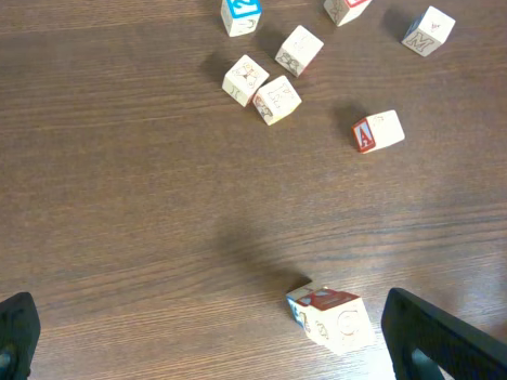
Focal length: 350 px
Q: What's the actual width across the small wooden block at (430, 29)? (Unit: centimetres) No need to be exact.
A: 4 cm
